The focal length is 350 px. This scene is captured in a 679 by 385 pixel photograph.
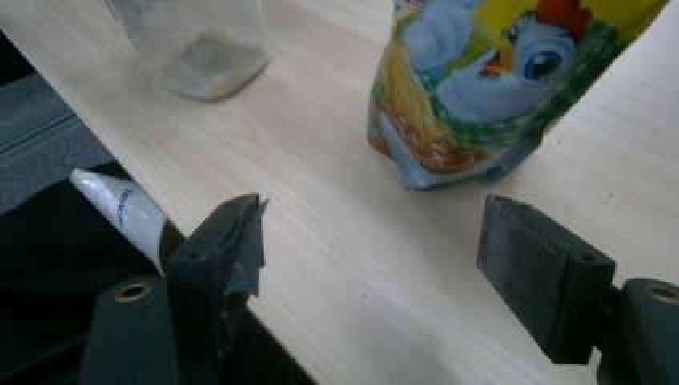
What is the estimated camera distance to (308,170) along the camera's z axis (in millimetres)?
187

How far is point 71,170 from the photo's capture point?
39.37 inches

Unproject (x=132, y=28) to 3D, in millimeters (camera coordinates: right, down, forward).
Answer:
(-119, -95, 200)

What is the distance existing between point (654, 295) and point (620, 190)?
139 millimetres

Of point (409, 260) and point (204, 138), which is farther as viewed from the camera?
point (204, 138)

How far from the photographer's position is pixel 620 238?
0.15m

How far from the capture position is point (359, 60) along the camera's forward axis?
0.810ft

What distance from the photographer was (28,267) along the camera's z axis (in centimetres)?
21.0

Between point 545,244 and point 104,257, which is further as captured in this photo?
point 104,257

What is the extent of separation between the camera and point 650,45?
9.43 inches

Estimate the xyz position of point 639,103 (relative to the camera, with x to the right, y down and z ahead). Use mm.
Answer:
(180, -53, 207)

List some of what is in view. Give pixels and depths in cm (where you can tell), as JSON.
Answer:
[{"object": "yellow seasoning pouch", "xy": [495, 79], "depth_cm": 11.6}, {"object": "white tube", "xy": [120, 212]}]

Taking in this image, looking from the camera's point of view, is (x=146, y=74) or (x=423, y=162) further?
(x=146, y=74)

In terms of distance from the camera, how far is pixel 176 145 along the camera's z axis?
206 mm

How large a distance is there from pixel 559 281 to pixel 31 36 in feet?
1.36

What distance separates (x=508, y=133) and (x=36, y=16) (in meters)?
0.42

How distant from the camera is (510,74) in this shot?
0.11 m

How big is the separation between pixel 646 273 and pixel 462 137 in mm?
99
